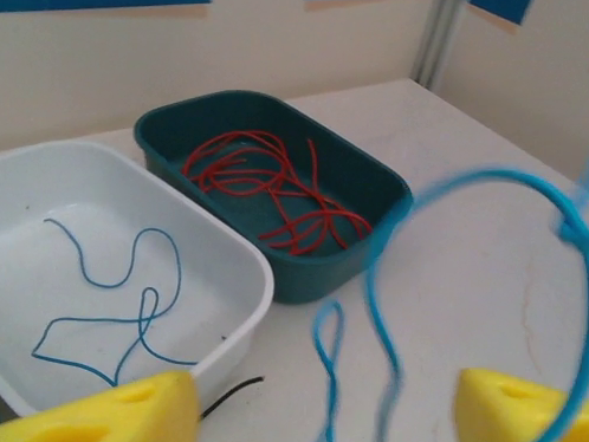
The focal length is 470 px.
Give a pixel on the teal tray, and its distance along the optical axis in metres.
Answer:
(341, 262), 0.333 metres

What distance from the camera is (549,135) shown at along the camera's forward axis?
0.652 metres

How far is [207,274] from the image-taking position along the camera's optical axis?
36.4 centimetres

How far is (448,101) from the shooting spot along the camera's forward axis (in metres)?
0.775

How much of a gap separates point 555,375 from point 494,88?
49.0 centimetres

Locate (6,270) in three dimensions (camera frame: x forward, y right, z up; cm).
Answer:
(35.9, -21.7, -3.7)

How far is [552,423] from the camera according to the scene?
0.066m

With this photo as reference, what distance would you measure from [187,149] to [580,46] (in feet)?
1.714

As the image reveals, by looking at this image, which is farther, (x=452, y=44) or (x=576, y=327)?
(x=452, y=44)

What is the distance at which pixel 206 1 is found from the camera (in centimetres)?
51.2

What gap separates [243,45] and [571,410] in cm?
56.9

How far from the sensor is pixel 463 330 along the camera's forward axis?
0.375m

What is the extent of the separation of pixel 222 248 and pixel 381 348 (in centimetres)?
14.1

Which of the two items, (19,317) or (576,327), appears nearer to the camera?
(19,317)

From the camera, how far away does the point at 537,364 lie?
358 mm

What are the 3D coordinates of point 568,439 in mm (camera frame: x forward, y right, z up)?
(68, 42, -33)

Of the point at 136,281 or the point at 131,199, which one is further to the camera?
the point at 131,199

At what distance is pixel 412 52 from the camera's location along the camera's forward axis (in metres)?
0.758
